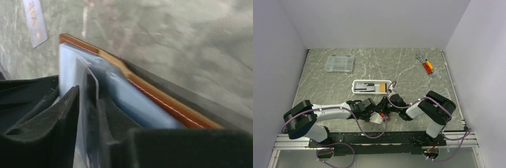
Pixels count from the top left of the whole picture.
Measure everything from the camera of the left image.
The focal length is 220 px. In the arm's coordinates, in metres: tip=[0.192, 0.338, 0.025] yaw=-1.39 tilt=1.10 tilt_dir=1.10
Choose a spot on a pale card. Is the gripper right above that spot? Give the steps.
Pale card: pixel (33, 13)
Going straight down, the gripper lands at: (89, 91)
Gap right in the picture ≈ -0.136 m
Gap up in the picture ≈ 0.044 m
Picture right, in the arm's axes = (cos(yaw), sin(yaw)) = (cos(-1.39), sin(-1.39)) = (0.180, -0.984)
Picture up, in the arm's axes = (-sin(yaw), cos(yaw)) = (0.984, 0.180)
Move = gap right · picture right + gap up · picture up = -0.136 · (0.180, -0.984) + 0.044 · (0.984, 0.180) = (0.019, 0.142) m
New position = tip + move = (0.192, 0.338) + (0.019, 0.142) = (0.211, 0.480) m
Distance to move = √(0.019² + 0.142²) = 0.143 m
Lined up (within 0.02 m)? 0.143 ≥ 0.02, so no
